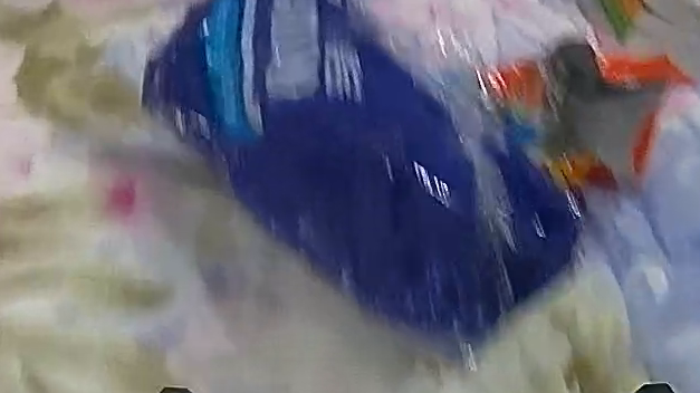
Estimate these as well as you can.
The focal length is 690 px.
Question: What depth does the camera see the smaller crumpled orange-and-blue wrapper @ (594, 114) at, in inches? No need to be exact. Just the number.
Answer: 7

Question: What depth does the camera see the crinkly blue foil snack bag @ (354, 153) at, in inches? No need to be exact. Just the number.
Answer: 5

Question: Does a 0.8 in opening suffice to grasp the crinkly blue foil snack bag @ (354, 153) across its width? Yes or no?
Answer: no

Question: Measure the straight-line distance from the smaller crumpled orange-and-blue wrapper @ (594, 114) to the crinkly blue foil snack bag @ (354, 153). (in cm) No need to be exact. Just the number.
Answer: 9

